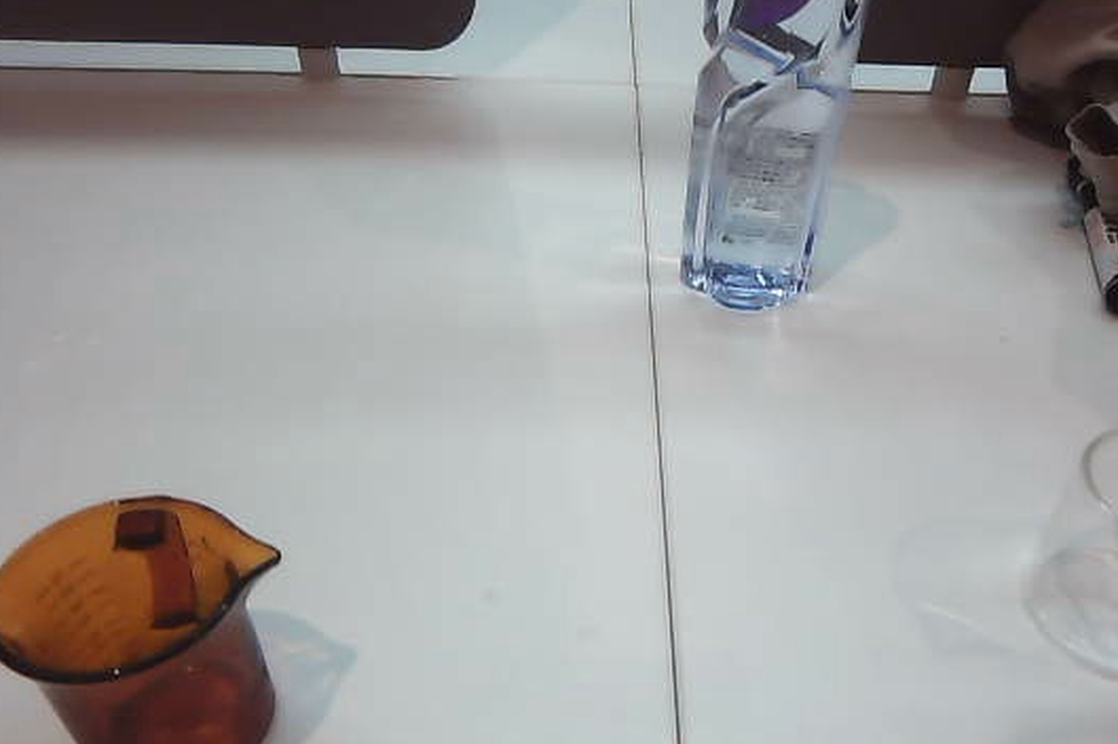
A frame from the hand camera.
Measure the width of the small amber measuring cup near (117, 607) from the image. Tell me briefly. -> Around 7.8 cm across.
What distance is the small amber measuring cup near (117, 607) from the camera at? Tell me briefly. -> About 26.6 cm from the camera.
